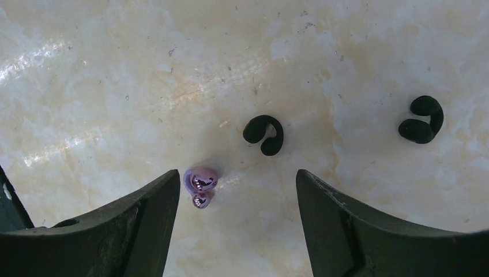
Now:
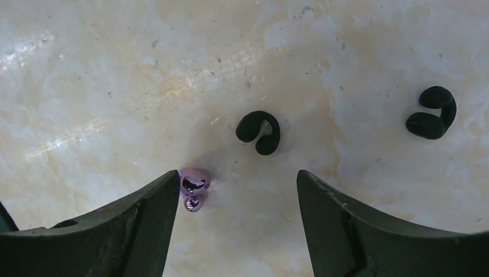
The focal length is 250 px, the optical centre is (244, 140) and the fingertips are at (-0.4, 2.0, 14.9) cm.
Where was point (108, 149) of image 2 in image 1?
[123, 148]
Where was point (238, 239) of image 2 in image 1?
[242, 236]
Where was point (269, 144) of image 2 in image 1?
[273, 146]
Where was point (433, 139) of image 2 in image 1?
[422, 143]
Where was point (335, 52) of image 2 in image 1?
[334, 63]
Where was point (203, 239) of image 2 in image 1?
[208, 236]
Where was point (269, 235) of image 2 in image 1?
[272, 232]
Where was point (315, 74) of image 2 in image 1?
[316, 82]
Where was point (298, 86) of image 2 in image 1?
[301, 93]
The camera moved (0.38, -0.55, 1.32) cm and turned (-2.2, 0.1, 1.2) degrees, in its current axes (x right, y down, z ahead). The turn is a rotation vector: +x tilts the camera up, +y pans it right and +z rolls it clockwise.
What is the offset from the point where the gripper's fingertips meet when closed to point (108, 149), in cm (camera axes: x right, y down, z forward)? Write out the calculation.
In image 1: (123, 148)
Lens distortion: small
Corrected for the turn = (123, 148) rotated by (2.2, -0.1, -1.2) degrees = (123, 141)
Disparity in x = 123 - 108 = 15 px
Pixels from centre = 123 - 244 = -121 px
Depth = (focal length · move right - pixels from centre · move ahead) / disparity = (250 · 0.38 - (-121) · 1.32) / 15 = (95 - (-159.72)) / 15 = 254.72 / 15 = 17.0 cm
Right of the camera = (x - centre x) · depth / focal length = (108 - 244) · 17.0 / 250 = -9.2 cm
Down from the camera = (y - centre y) · depth / focal length = (149 - 140) · 17.0 / 250 = 0.6 cm
Offset = (right, down, depth) - fingertips = (-9.2, 0.6, 17.0) - (-0.4, 2.0, 14.9) = (-8.8, -1.4, 2.1) cm
If I closed now, would that point be between the fingertips? no
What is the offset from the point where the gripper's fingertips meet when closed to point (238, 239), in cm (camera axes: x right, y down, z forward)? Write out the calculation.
In image 1: (242, 236)
Lens distortion: small
Corrected for the turn = (242, 236) rotated by (2.2, -0.1, -1.2) degrees = (243, 225)
Disparity in y = 225 - 239 = -14 px
Pixels from centre = 225 - 140 = 85 px
Depth = (focal length · move down - pixels from centre · move ahead) / disparity = (250 · (-0.55) - 85 · 1.32) / (-14) = (-137.5 - 112.2) / (-14) = -249.7 / (-14) = 17.8 cm
Right of the camera = (x - centre x) · depth / focal length = (238 - 244) · 17.8 / 250 = -0.4 cm
Down from the camera = (y - centre y) · depth / focal length = (239 - 140) · 17.8 / 250 = 7.0 cm
Offset = (right, down, depth) - fingertips = (-0.4, 7.0, 17.8) - (-0.4, 2.0, 14.9) = (0.0, 5.0, 2.9) cm
If I closed now, would that point be between the fingertips? no
